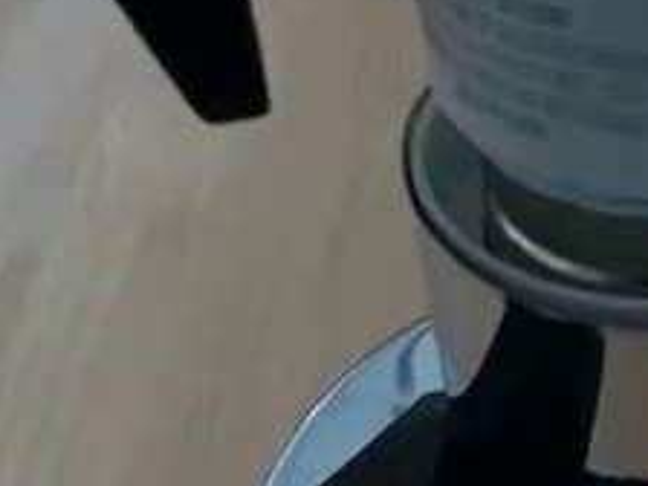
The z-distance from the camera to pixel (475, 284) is 7.2 cm.
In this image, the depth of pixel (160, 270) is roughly 28.4 cm.
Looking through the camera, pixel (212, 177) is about 30.3 cm away.
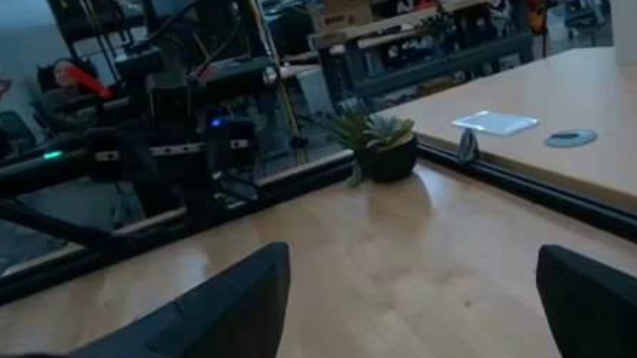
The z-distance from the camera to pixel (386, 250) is 50.0 cm.
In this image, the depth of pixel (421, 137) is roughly 87.0 cm.
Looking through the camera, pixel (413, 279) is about 43.3 cm away.
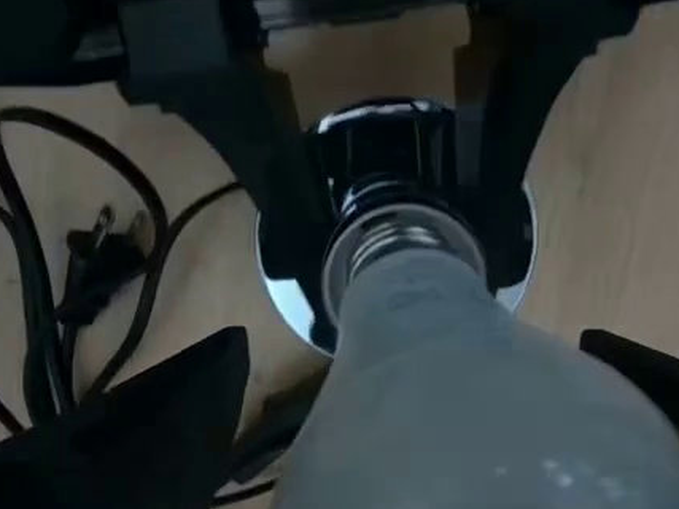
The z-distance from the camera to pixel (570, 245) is 19.3 cm.
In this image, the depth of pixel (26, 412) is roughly 21.7 cm.
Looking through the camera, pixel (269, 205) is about 13.0 cm away.
